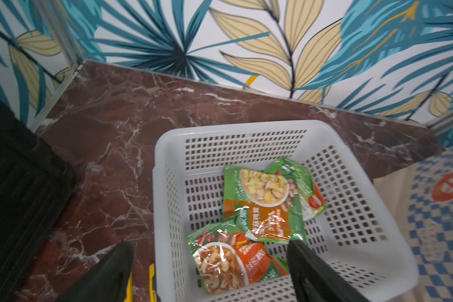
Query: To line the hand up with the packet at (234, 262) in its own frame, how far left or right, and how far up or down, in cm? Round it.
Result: right 4 centimeters; down 19 centimeters
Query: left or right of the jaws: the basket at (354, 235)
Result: right
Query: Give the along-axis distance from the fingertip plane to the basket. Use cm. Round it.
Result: about 14 centimeters
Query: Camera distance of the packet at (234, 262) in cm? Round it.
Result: about 28 centimeters
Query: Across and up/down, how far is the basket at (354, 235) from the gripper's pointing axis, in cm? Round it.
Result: right 25 centimeters; down 17 centimeters
